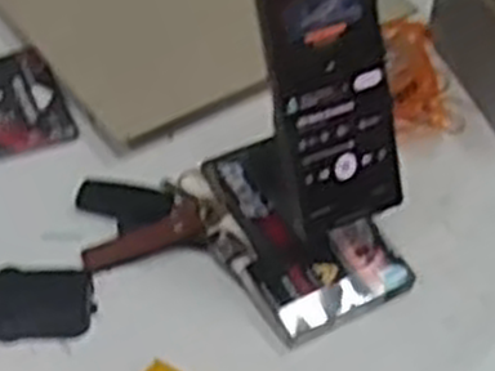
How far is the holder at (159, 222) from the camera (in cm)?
70.9
